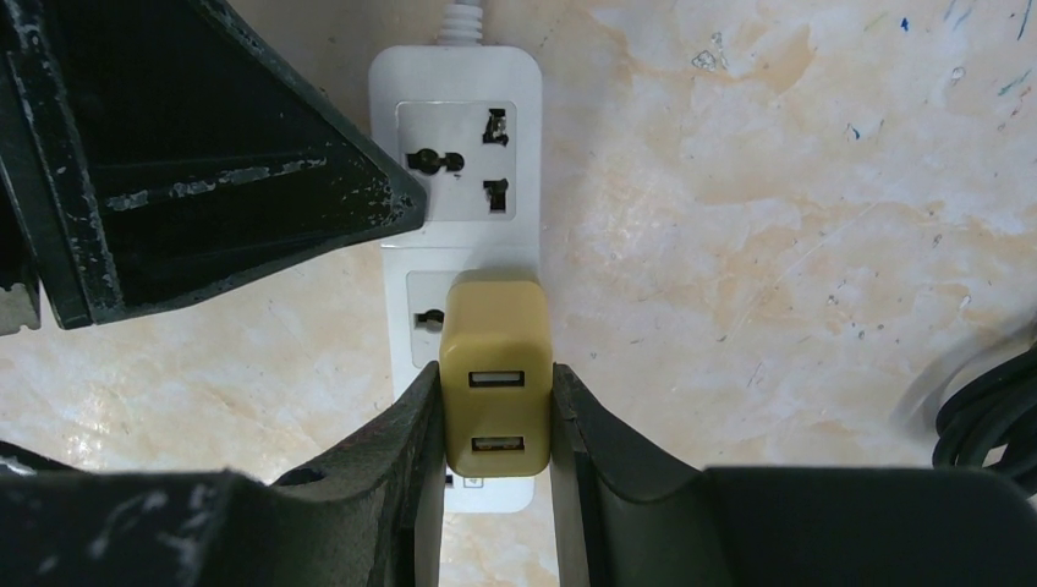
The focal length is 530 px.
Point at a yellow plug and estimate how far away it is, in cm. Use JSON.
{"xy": [494, 347], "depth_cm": 11.7}
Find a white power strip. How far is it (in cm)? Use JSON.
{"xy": [455, 94], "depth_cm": 14.5}
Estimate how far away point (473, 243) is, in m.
0.160
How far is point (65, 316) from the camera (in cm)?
9.6
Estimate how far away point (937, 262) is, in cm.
19.5
